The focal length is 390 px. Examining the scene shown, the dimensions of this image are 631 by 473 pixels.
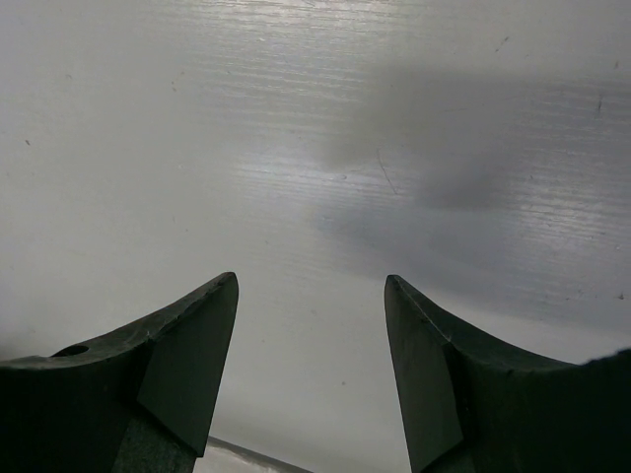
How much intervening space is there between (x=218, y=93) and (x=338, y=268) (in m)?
0.103

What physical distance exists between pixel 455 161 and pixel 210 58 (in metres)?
0.112

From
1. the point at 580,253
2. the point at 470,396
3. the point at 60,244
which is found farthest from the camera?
the point at 60,244

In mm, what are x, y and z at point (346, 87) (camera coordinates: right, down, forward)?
(9, -59, 154)

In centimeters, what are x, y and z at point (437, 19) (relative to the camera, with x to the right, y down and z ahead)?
(3.9, -7.4, 13.2)

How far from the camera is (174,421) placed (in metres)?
0.089

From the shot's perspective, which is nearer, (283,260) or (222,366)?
(222,366)

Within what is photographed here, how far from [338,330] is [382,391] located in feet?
0.182

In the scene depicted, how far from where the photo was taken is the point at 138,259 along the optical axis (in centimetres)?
25.5

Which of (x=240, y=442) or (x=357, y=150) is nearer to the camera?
(x=357, y=150)

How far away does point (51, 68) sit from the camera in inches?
7.67

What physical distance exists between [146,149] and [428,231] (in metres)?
0.150

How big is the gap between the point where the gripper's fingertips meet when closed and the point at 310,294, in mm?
74

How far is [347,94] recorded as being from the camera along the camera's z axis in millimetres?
156

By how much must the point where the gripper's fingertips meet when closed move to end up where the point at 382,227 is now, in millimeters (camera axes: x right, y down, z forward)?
(33, -22, 34)

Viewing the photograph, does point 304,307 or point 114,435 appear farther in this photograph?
point 304,307

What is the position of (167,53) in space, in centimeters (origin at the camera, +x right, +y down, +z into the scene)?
(-7.0, -8.0, 17.1)

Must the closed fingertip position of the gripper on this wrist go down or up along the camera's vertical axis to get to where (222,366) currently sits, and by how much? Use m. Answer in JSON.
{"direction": "down", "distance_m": 0.025}

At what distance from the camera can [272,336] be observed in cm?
25.3

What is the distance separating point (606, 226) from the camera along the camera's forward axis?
0.492ft

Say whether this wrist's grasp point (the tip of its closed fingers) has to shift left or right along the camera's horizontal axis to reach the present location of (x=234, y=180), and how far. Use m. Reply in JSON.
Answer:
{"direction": "left", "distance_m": 0.040}

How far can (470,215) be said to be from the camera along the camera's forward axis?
0.545 ft

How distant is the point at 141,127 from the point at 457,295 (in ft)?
0.592

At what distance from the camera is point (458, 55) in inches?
5.35

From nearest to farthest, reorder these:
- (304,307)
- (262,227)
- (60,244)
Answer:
(262,227) < (304,307) < (60,244)

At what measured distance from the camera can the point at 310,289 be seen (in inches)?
8.65

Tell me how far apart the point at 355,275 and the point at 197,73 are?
123mm
